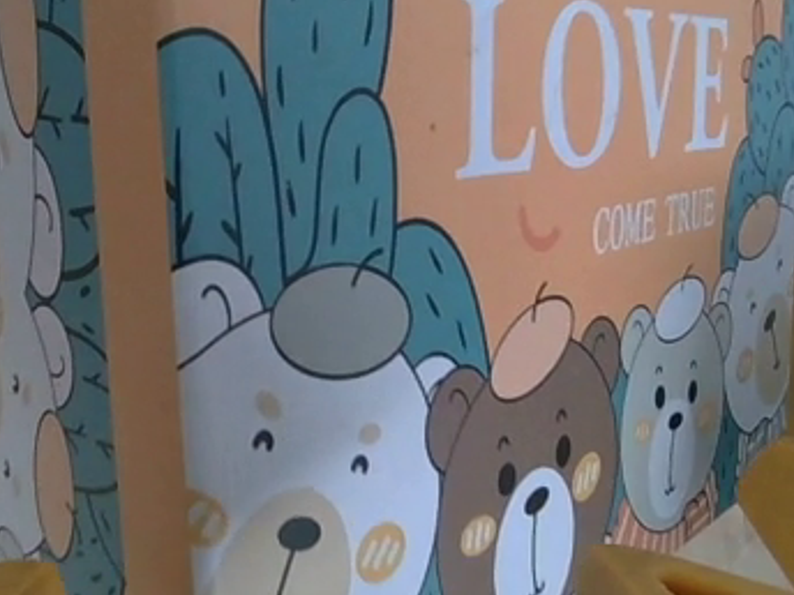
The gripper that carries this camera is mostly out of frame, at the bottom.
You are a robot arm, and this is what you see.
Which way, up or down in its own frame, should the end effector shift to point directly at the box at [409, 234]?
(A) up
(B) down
(A)
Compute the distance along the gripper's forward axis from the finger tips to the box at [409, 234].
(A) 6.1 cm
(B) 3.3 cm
(B)
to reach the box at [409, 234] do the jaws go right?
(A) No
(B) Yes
(B)
